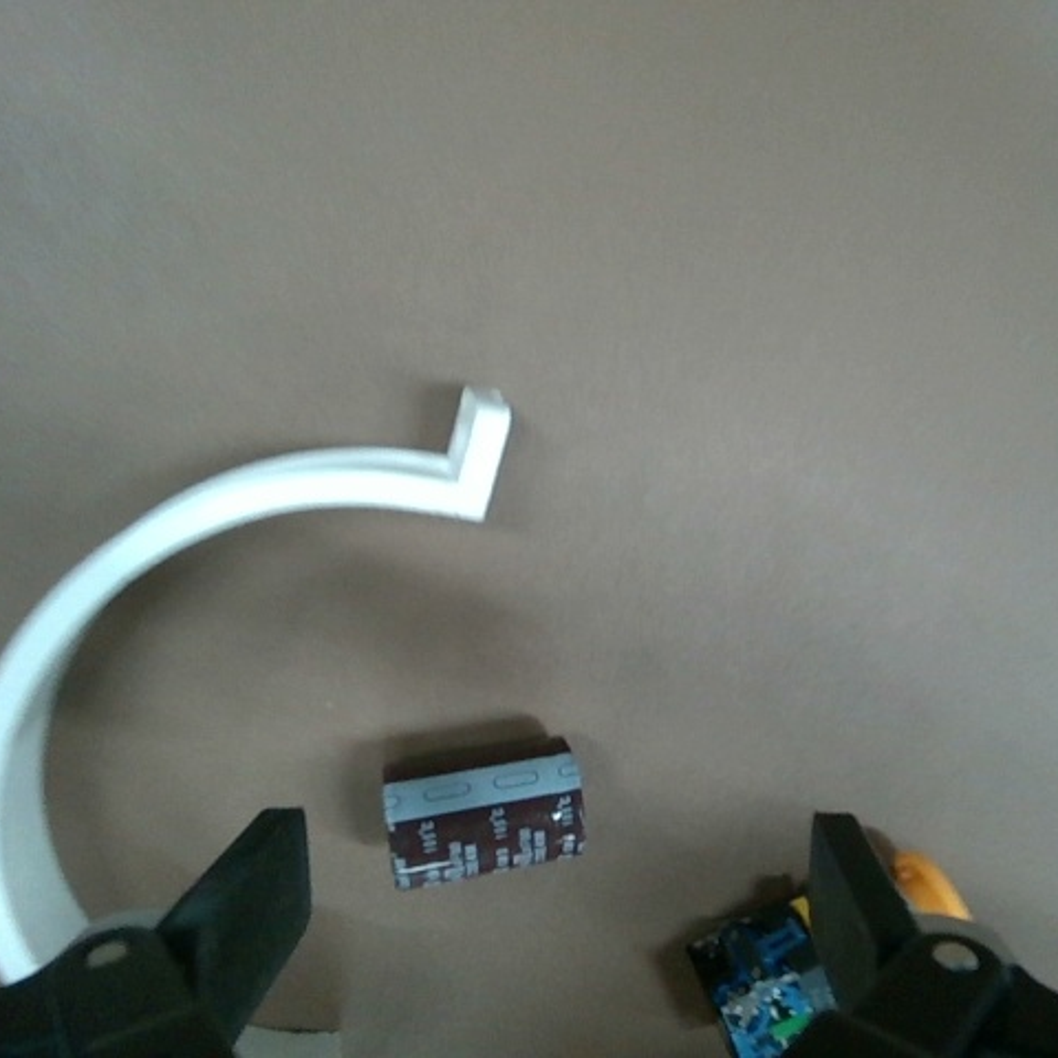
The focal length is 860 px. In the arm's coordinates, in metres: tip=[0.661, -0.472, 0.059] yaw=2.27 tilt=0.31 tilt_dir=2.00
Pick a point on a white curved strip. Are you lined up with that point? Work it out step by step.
White curved strip: at (20, 902)
Where the gripper would land: (510, 755)
Error right in the image ≈ -0.107 m
Error up in the image ≈ -0.015 m
Image right, in the arm's axes = (cos(yaw), sin(yaw)) = (cos(2.27), sin(2.27)) = (-0.644, 0.765)
Image up, in the arm's axes = (-sin(yaw), cos(yaw)) = (-0.765, -0.644)
Move = error right · image right + error up · image up = -0.107 · (-0.644, 0.765) + (-0.015) · (-0.765, -0.644) = (0.080, -0.072) m
Goal = tip + move = (0.661, -0.472) + (0.080, -0.072) = (0.741, -0.544) m
Distance to move = √(0.080² + (-0.072)²) = 0.108 m
Lined up (within 0.02 m)? 0.108 ≥ 0.02, so no
